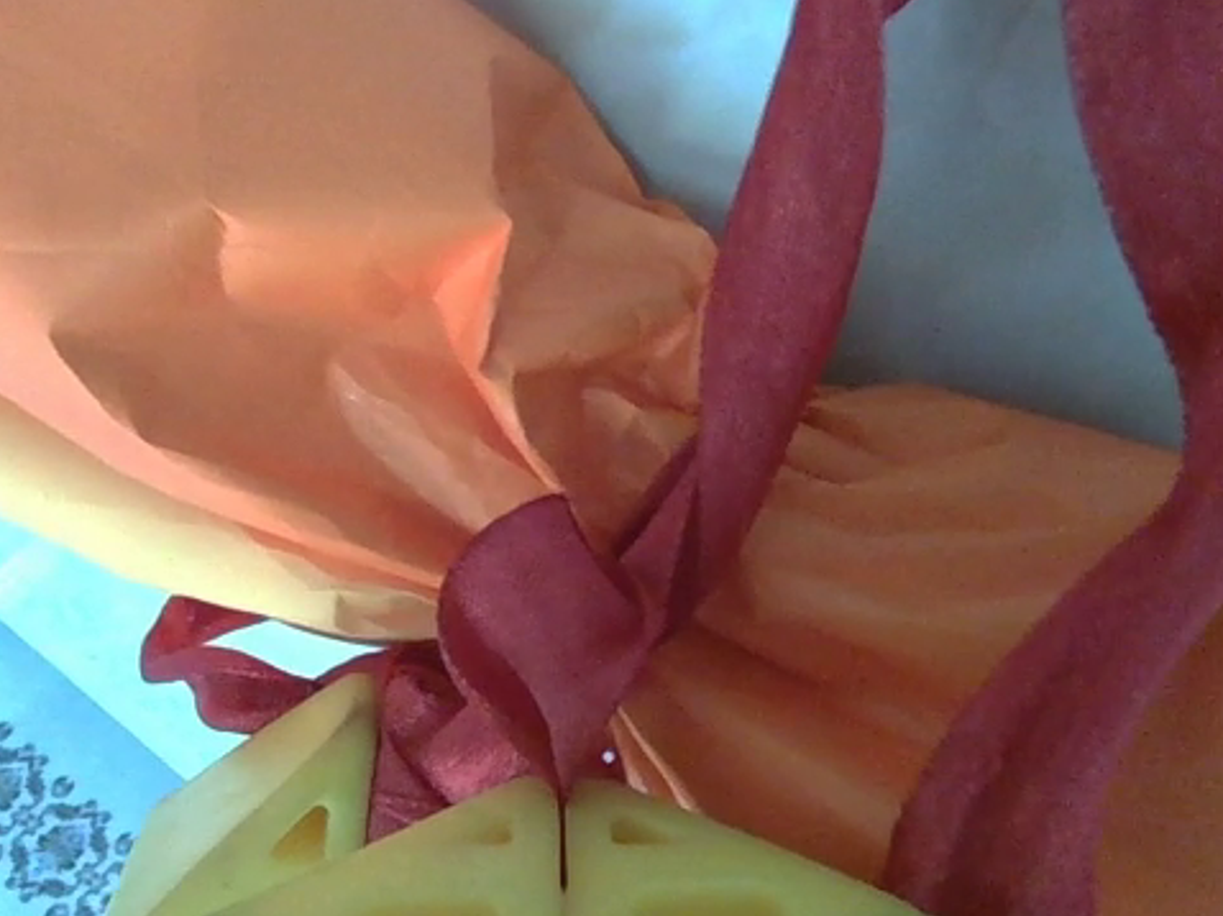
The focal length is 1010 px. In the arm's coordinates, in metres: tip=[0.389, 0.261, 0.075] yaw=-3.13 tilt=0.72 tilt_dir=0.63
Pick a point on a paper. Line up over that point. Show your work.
Paper: at (118, 134)
Where the gripper would land: (625, 735)
Offset right in the image ≈ -0.057 m
Offset up in the image ≈ 0.046 m
Image right, in the arm's axes = (cos(yaw), sin(yaw)) = (cos(-3.13), sin(-3.13)) = (-1.000, -0.012)
Image up, in the arm's axes = (-sin(yaw), cos(yaw)) = (0.012, -1.000)
Move = offset right · image right + offset up · image up = -0.057 · (-1.000, -0.012) + 0.046 · (0.012, -1.000) = (0.058, -0.045) m
New position = tip + move = (0.389, 0.261) + (0.058, -0.045) = (0.447, 0.216) m
Length of the move = √(0.058² + (-0.045)²) = 0.073 m
Lined up before moving (within 0.02 m)? 0.073 ≥ 0.02, so no
